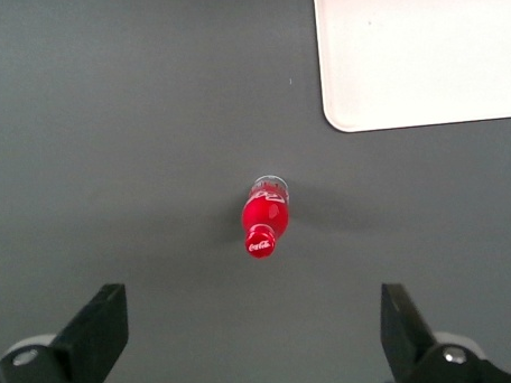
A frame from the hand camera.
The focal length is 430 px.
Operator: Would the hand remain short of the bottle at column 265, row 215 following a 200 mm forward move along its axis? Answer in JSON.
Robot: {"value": true}
